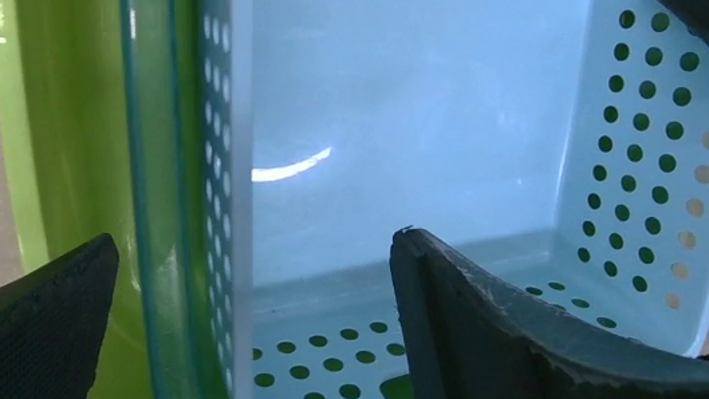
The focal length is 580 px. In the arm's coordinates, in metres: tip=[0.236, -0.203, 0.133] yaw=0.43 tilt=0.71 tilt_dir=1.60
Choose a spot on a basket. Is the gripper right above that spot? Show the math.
Basket: at (457, 86)
Spot straight below the gripper: (251, 227)
Error right in the image ≈ 0.122 m
Error up in the image ≈ 0.030 m
Image right, in the arm's axes = (cos(yaw), sin(yaw)) = (cos(0.43), sin(0.43)) = (0.909, 0.417)
Image up, in the arm's axes = (-sin(yaw), cos(yaw)) = (-0.417, 0.909)
Move = error right × image right + error up × image up = 0.122 × (0.909, 0.417) + 0.030 × (-0.417, 0.909) = (0.098, 0.078) m
New position = tip + move = (0.236, -0.203) + (0.098, 0.078) = (0.334, -0.125) m
Distance to move = √(0.098² + 0.078²) = 0.125 m
Lined up (within 0.02 m)? 0.125 ≥ 0.02, so no
